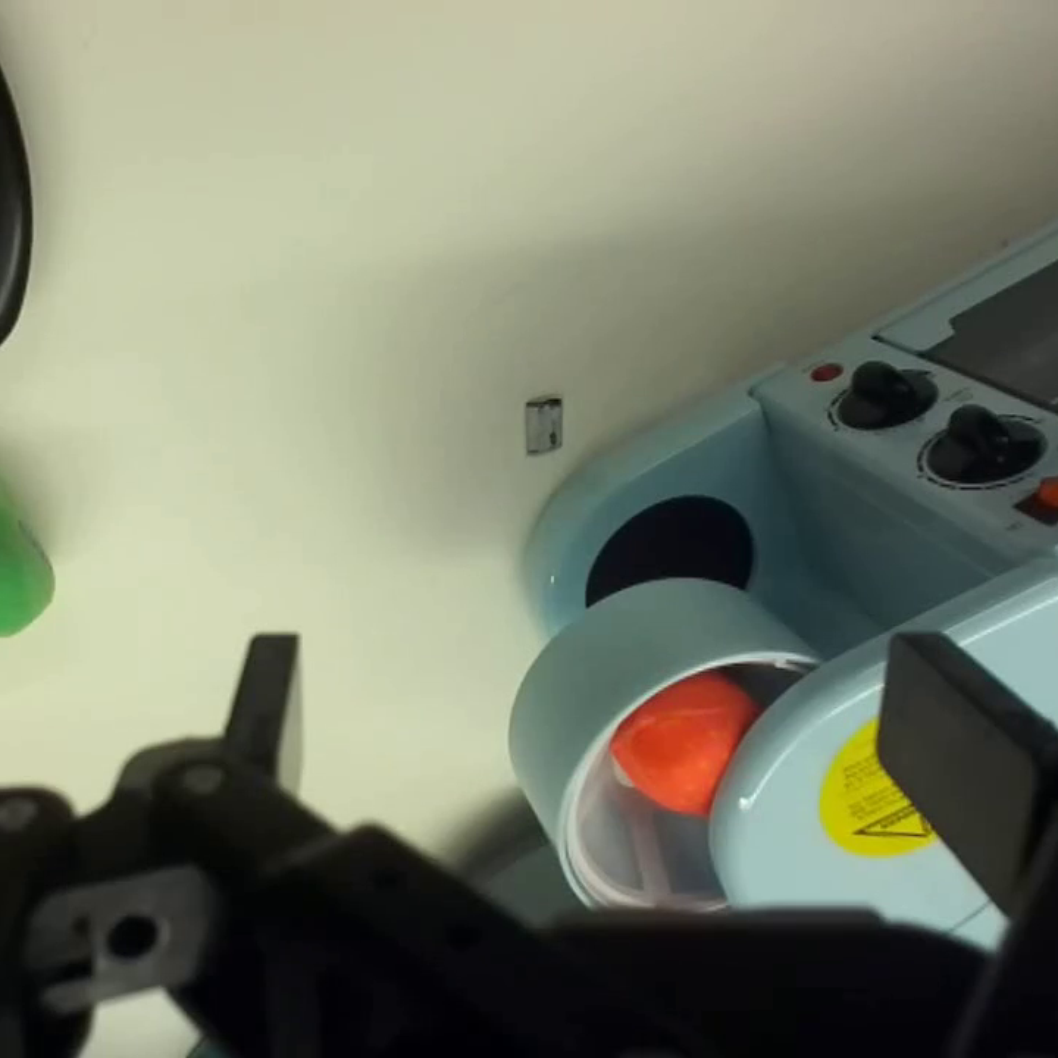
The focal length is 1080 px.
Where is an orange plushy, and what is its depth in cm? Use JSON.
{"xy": [685, 744], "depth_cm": 35.7}
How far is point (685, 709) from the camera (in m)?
0.358
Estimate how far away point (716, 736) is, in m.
0.355
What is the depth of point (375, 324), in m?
0.461
